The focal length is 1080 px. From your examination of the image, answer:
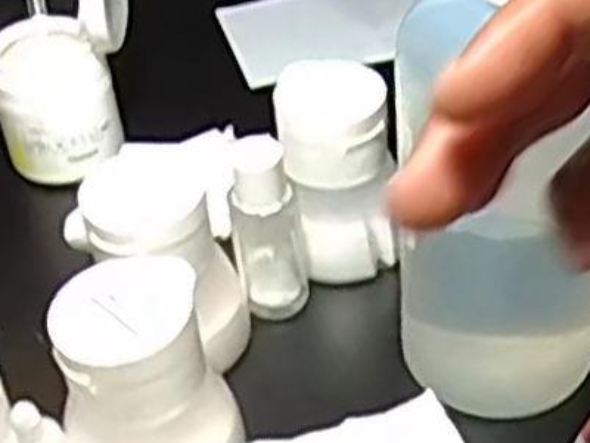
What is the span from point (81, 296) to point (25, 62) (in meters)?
0.15

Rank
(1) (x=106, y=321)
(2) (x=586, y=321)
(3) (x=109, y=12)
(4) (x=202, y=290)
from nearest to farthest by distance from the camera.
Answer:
(1) (x=106, y=321) < (2) (x=586, y=321) < (4) (x=202, y=290) < (3) (x=109, y=12)

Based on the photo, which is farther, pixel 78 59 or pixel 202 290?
pixel 78 59

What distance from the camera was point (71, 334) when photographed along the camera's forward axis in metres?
0.27

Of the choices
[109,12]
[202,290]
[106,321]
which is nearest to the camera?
[106,321]

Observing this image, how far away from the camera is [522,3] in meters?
0.17

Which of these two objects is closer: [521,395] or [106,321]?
[106,321]

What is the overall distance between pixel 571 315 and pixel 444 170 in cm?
14.0

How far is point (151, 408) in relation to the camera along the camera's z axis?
10.97 inches

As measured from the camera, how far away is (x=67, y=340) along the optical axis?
27.1 centimetres

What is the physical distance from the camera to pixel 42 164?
0.42 meters

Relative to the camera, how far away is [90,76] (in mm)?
409

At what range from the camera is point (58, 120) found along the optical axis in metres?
0.41

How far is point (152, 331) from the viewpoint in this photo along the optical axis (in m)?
0.27

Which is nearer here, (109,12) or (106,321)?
(106,321)

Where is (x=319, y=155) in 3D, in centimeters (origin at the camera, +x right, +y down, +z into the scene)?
(0.8, -2.1, 34.6)

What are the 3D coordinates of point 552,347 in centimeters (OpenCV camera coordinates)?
(7.6, 3.7, 31.2)

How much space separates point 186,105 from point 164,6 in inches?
2.80

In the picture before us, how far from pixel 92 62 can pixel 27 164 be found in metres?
0.05

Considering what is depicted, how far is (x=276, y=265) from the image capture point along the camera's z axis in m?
0.35

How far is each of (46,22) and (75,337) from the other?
18.1cm

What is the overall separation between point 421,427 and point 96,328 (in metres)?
0.09

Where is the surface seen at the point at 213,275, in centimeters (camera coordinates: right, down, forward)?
(-2.6, 1.7, 34.8)
